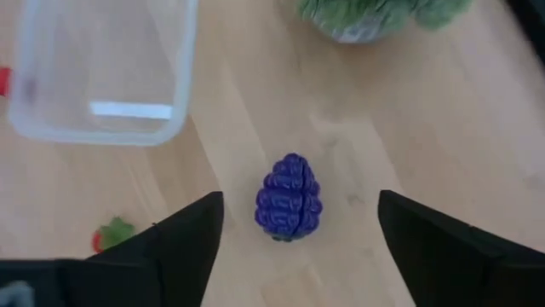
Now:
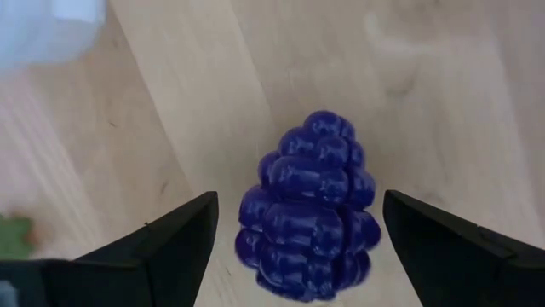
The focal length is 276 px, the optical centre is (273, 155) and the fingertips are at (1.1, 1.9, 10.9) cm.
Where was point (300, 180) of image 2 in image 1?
[281, 180]
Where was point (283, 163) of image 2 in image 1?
[274, 175]
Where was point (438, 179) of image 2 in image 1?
[356, 187]
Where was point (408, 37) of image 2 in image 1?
[330, 120]
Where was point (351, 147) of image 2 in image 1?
[304, 167]
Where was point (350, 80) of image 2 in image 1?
[304, 141]
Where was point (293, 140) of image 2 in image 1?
[278, 165]
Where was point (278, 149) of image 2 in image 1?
[271, 171]
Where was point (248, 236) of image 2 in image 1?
[260, 211]
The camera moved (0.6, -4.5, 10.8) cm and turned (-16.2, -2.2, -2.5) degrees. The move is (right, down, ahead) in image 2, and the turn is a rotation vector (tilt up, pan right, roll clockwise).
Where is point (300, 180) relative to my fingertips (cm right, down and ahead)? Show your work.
In image 1: (281, 180)
Lens distortion: small
With the camera's turn undone = (281, 180) rotated by (16.2, 2.2, 2.5) degrees = (292, 102)
Disparity in y = 102 − 180 = -78 px
Pixels from centre = 102 − 155 = -53 px
Depth = (focal length × move down − pixels from centre × move ahead) ÷ disparity = (276 × (-4.5) − (-53) × 10.8) ÷ (-78) = (-1242 − (-572.4)) ÷ (-78) = -669.6 ÷ (-78) = 8.6 cm
Right of the camera = (x − centre x) × depth ÷ focal length = (300 − 273) × 8.6 ÷ 276 = 0.8 cm
Down from the camera = (y − centre y) × depth ÷ focal length = (180 − 155) × 8.6 ÷ 276 = 0.8 cm
From the fingertips = (right, down, depth) − fingertips = (0.8, 0.8, 8.6) − (1.1, 1.9, 10.9) = (-0.3, -1.1, -2.3) cm
Between the fingers? no
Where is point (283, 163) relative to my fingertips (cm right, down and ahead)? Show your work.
In image 1: (274, 175)
Lens distortion: small
With the camera's turn undone = (274, 175) rotated by (16.2, 2.2, 2.5) degrees = (286, 96)
Disparity in y = 96 − 163 = -67 px
Pixels from centre = 96 − 155 = -59 px
Depth = (focal length × move down − pixels from centre × move ahead) ÷ disparity = (276 × (-4.5) − (-59) × 10.8) ÷ (-67) = (-1242 − (-637.2)) ÷ (-67) = -604.8 ÷ (-67) = 9.0 cm
Right of the camera = (x − centre x) × depth ÷ focal length = (283 − 273) × 9.0 ÷ 276 = 0.3 cm
Down from the camera = (y − centre y) × depth ÷ focal length = (163 − 155) × 9.0 ÷ 276 = 0.3 cm
From the fingertips = (right, down, depth) − fingertips = (0.3, 0.3, 9.0) − (1.1, 1.9, 10.9) = (-0.8, -1.6, -1.9) cm
Between the fingers? no
